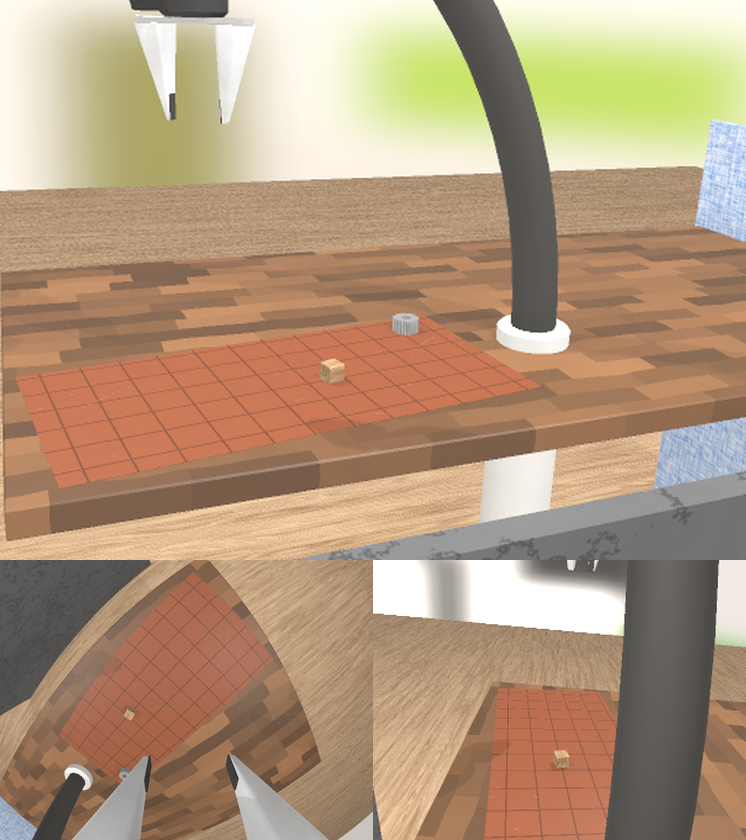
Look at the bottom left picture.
1. Left or right of the gripper: the block at (129, 713)?
(A) left (B) right
A
2. Quick one: is the gear at (124, 773) leftward of the tool tip?
(A) No (B) Yes
B
3. How far is the gear at (124, 773) displaced vertically from the end effector's aim, in the end effector frame?
(A) down: 25 cm (B) up: 25 cm
A
